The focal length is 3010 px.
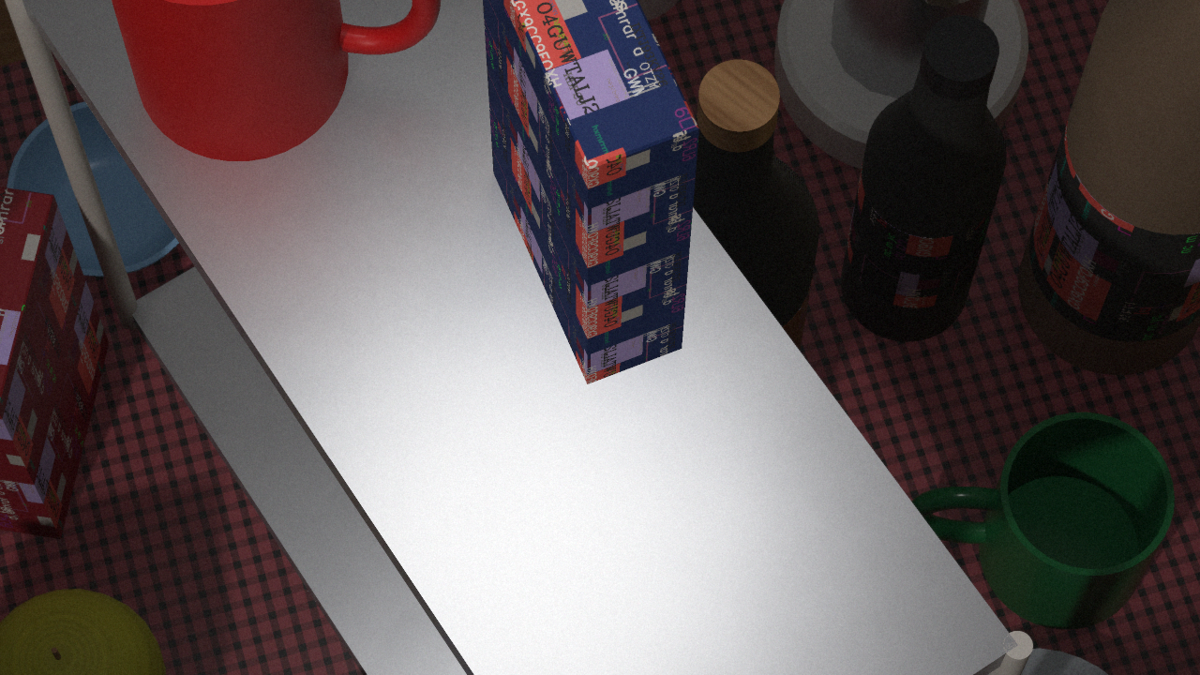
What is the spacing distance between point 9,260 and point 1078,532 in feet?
1.61

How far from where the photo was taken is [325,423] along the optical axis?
1.04m

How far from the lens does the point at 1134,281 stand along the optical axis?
1.30m

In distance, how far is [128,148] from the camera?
108.6cm

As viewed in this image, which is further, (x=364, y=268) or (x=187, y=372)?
(x=187, y=372)

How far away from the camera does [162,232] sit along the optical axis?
1412 millimetres

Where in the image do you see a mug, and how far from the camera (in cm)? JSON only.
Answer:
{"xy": [1070, 515], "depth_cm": 136.2}

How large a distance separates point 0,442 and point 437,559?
29.6 cm

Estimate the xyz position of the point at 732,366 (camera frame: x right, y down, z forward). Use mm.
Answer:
(47, 10, 1054)

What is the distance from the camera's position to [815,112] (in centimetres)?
141.0

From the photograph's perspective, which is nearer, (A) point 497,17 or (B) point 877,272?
(A) point 497,17

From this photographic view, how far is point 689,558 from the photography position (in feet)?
3.37

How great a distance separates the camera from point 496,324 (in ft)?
3.48

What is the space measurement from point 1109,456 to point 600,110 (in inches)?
19.78

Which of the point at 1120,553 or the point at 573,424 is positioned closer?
the point at 573,424

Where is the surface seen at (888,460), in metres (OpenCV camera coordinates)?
(0.132, 0.056, 1.376)

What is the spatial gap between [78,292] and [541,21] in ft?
1.53

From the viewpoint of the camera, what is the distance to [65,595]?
4.215ft
